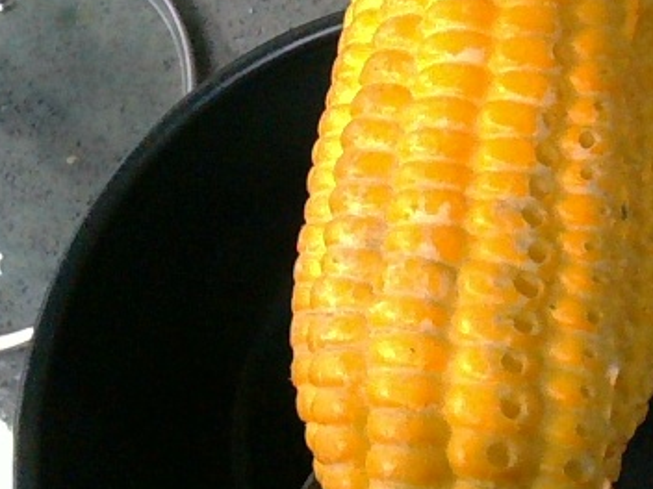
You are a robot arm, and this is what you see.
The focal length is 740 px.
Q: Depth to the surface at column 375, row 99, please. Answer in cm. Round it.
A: About 8 cm.
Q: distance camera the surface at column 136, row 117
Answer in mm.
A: I'd say 284 mm.
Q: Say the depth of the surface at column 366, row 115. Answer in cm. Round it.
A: Approximately 8 cm.
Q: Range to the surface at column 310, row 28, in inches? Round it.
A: Somewhere near 6 in.
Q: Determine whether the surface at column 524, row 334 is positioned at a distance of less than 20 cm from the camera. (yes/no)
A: Yes
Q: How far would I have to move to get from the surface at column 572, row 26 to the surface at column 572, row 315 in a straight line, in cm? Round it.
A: Around 3 cm, point to point.
